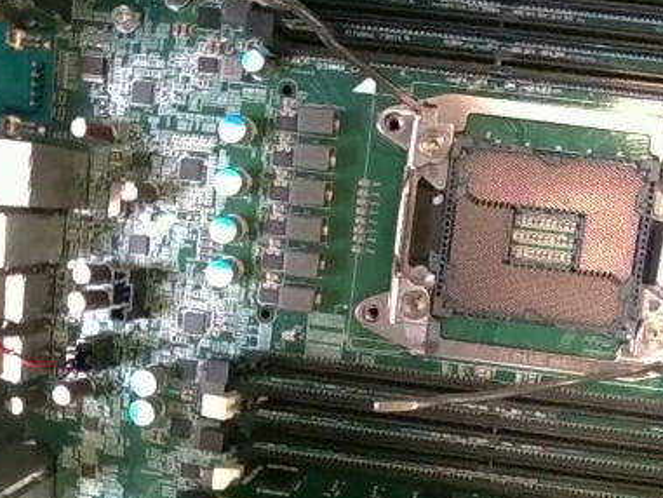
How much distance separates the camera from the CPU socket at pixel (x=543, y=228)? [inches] 7.7 inches.
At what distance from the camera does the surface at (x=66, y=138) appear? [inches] 8.6 inches.
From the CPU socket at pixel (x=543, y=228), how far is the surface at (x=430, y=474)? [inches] 3.2 inches.
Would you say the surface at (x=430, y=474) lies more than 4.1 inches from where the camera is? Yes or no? Yes.
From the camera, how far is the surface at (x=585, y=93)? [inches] 7.5 inches.
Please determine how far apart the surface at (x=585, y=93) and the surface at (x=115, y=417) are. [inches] 6.8 inches.
